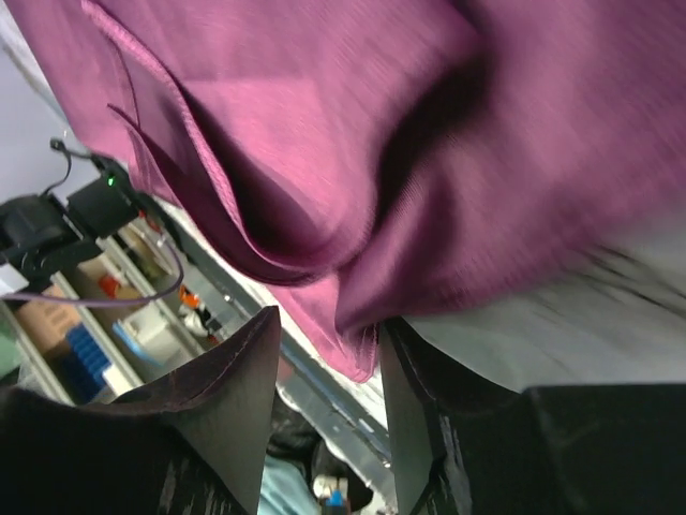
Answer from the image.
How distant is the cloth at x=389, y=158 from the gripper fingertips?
80 mm
